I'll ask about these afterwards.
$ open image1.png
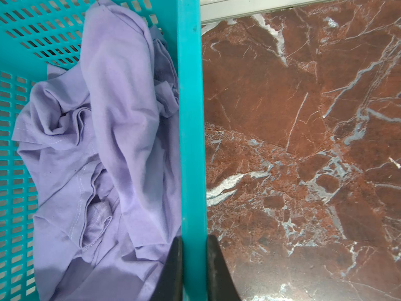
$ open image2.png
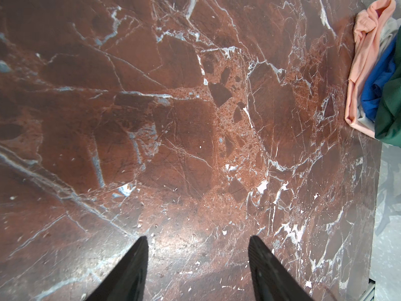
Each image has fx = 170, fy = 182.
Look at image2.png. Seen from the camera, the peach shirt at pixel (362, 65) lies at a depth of 34.6cm.
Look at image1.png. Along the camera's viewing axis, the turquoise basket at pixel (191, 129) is 8.6cm out.
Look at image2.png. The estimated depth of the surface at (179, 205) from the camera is 16.6cm.
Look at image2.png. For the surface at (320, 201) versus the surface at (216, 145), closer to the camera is the surface at (216, 145).
